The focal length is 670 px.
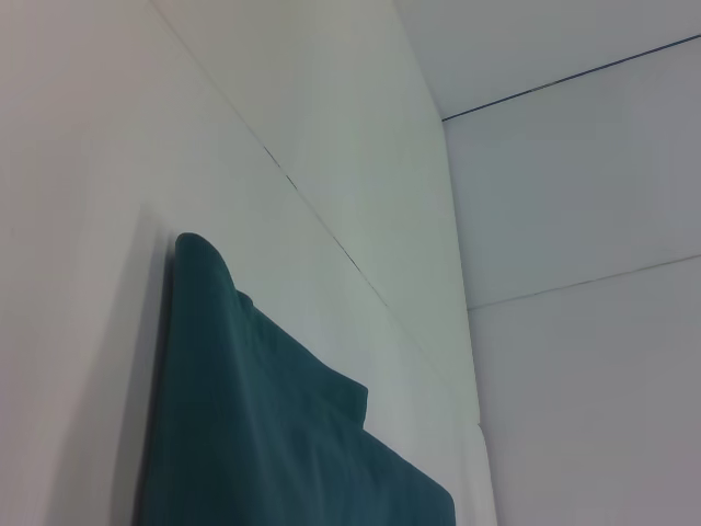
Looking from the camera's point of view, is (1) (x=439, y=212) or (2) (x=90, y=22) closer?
(2) (x=90, y=22)

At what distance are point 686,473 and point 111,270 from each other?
2.554 feet

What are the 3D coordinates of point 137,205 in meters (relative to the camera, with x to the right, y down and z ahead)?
(-0.090, -0.027, 0.294)

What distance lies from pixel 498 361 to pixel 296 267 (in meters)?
0.60

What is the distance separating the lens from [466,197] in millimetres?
1126

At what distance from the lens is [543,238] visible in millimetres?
1032

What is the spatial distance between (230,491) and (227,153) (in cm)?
20.9

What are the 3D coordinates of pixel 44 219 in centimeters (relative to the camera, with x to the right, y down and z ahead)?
(-10.7, -1.7, 24.0)

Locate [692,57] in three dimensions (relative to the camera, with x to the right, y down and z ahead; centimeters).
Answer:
(55.2, -33.3, 106.5)

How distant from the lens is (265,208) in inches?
16.59

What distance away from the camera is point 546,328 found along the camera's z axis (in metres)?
0.96

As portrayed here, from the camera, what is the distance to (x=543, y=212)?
1.05 m

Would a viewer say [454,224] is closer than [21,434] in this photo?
No

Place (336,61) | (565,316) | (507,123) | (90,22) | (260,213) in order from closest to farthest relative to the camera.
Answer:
(90,22) < (260,213) < (336,61) < (565,316) < (507,123)

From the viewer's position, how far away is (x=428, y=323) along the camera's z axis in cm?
76.8

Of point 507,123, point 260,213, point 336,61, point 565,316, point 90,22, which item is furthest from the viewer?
point 507,123

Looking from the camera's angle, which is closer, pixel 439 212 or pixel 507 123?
pixel 439 212

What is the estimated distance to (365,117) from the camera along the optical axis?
2.349ft

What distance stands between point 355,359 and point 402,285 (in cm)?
20.1

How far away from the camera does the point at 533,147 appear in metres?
1.12

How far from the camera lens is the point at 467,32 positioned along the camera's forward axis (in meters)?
1.06

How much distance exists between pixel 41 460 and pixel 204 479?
2.27 inches

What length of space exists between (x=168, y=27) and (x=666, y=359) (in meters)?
0.77
